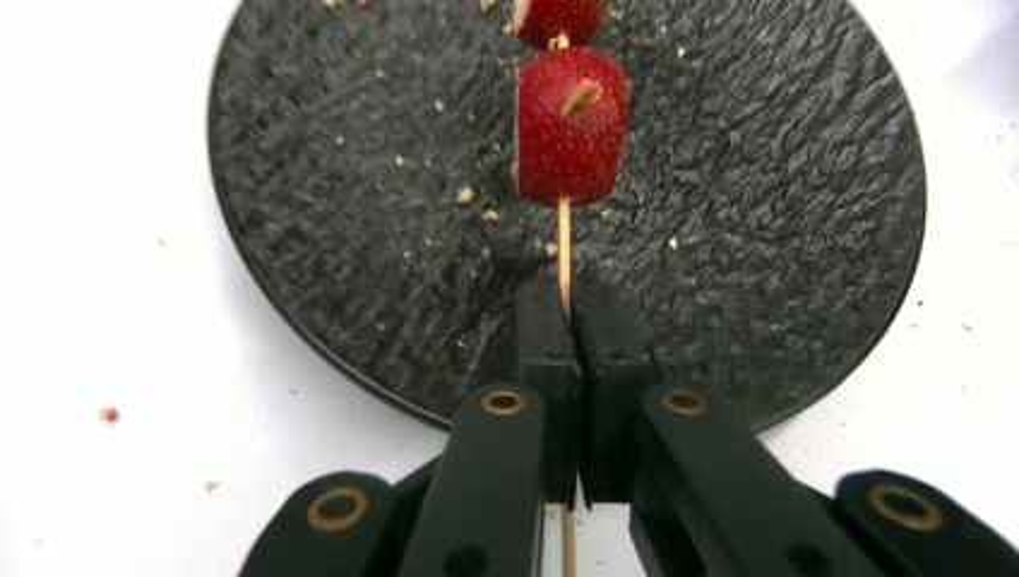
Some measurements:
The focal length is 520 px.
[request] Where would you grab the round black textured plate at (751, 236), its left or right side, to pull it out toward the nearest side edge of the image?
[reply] right
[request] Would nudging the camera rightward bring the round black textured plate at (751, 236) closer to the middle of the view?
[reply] yes
